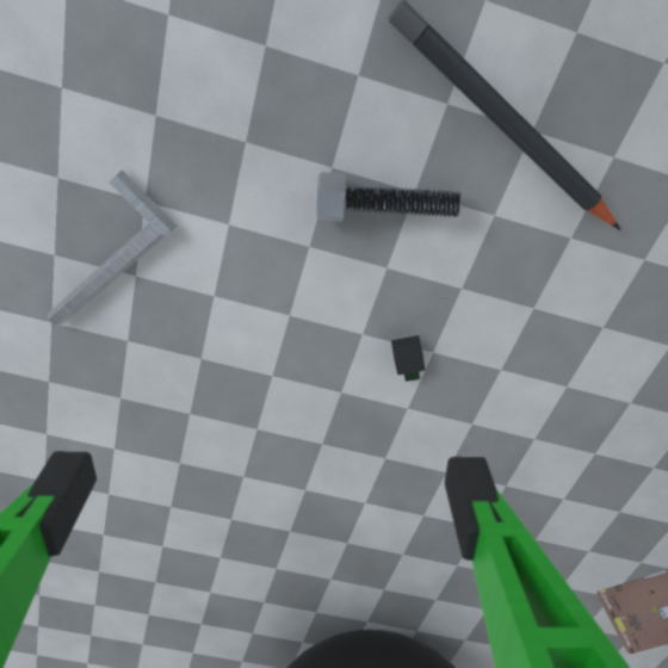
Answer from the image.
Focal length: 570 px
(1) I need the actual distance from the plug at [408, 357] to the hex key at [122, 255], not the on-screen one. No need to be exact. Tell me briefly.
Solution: 15 centimeters
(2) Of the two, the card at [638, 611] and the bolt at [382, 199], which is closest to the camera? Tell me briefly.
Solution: The bolt is closer to the camera.
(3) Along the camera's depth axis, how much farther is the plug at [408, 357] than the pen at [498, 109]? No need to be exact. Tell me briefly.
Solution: Something like 6 centimeters.
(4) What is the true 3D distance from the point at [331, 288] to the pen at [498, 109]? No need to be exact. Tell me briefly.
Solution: 11 centimeters or so.
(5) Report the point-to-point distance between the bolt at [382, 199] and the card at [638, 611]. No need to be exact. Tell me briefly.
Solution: Just about 36 centimeters.
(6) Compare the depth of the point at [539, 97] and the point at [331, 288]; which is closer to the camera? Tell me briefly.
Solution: That's the point at [539, 97].
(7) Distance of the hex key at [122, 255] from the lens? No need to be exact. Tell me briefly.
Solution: Estimated at 27 centimeters.
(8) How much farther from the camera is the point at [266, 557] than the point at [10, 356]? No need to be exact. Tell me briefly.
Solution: 8 centimeters.
